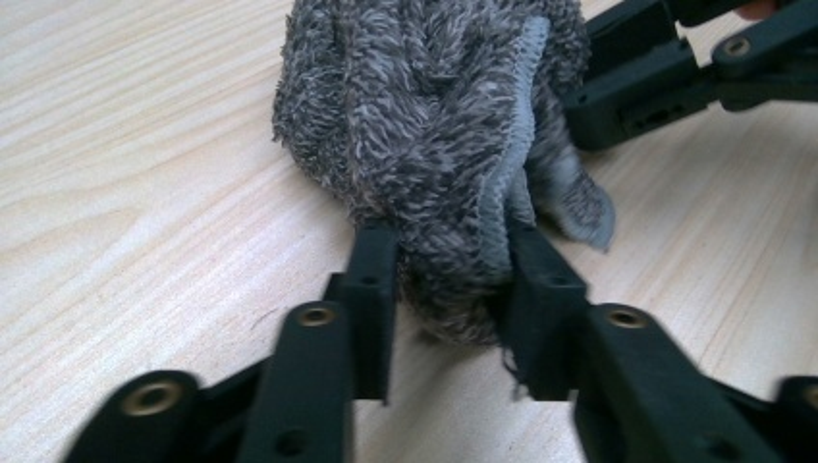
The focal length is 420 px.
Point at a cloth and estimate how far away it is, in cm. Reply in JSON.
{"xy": [435, 145], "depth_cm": 9.0}
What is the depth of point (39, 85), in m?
0.165
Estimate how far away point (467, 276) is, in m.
0.088
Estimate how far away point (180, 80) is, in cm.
17.3
